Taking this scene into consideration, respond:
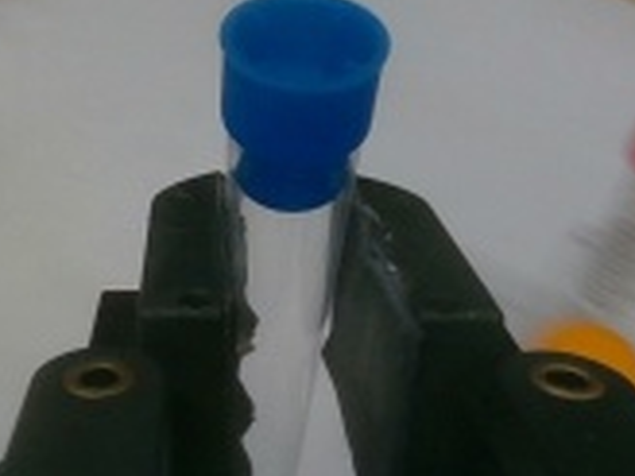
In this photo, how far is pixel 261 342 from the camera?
3.50 inches

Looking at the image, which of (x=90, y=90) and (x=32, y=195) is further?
(x=90, y=90)

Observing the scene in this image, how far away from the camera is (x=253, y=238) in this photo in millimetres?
82

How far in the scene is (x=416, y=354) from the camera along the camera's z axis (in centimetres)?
7.7

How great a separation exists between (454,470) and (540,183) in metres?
0.295

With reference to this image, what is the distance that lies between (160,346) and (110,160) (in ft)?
0.897

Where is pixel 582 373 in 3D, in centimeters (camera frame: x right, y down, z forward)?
(2.2, 1.1, 7.5)

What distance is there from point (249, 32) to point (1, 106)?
1.014 ft

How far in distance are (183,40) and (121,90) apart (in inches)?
1.86

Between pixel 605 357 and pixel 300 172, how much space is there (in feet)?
0.299

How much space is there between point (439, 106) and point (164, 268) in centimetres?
32.1

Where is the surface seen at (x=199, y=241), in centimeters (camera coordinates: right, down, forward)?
(-1.2, 0.0, 8.6)

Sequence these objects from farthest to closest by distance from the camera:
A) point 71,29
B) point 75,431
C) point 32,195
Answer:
point 71,29
point 32,195
point 75,431

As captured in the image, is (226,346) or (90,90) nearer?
(226,346)

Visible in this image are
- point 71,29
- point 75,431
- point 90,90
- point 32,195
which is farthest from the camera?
point 71,29

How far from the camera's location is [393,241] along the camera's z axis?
89 millimetres

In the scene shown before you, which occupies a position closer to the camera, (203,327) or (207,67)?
(203,327)

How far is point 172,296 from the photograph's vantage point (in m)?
0.077

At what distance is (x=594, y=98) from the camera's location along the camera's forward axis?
0.406 metres

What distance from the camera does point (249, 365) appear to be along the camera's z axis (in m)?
0.090

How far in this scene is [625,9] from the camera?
0.462m

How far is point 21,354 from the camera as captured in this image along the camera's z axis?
272mm

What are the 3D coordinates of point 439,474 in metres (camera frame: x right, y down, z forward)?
(0.011, 0.022, 0.082)
